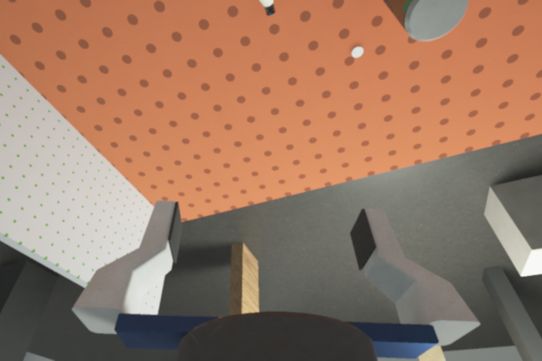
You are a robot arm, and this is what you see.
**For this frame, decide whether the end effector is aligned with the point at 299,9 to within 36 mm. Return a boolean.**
false

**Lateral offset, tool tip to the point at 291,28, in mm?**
The lateral shift required before the jaws line up with the point at 291,28 is 57 mm right.

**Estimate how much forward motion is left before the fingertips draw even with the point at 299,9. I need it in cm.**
For the fingertips to be even with the point at 299,9, the arm must advance 42 cm.

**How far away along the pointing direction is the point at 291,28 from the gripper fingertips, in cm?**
Projected onto the approach axis, the distance from the fingertips to the point at 291,28 comes to 42 cm.

